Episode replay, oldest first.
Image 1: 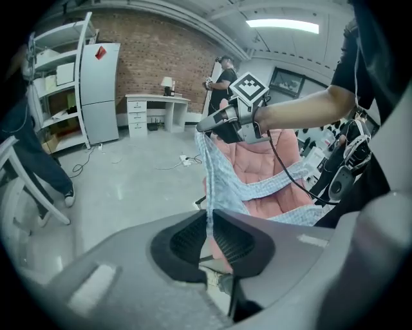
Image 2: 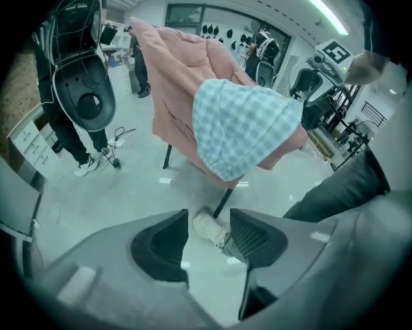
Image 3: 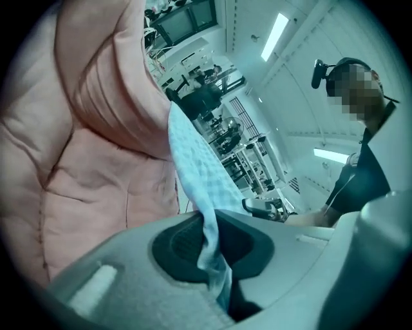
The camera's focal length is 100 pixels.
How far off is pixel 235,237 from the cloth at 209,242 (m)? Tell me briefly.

approx 0.03m

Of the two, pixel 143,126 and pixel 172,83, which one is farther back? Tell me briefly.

Pixel 172,83, I'd say.

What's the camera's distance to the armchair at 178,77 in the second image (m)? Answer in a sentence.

It's roughly 0.18m from the lens.

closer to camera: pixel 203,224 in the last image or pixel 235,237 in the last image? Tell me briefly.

Pixel 235,237 in the last image.

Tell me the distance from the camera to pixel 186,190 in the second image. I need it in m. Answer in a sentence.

It's 0.63m away.

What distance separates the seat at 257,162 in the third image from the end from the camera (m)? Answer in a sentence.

The camera is 0.61m from the seat at 257,162 in the third image from the end.

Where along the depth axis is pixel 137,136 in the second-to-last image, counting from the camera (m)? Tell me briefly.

Somewhere near 0.87m.

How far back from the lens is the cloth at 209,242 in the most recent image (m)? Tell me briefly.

0.09m from the camera.

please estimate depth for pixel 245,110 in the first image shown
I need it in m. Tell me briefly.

Looks like 0.18m.

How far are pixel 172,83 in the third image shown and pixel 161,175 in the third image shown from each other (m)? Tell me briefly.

Approximately 3.43m.

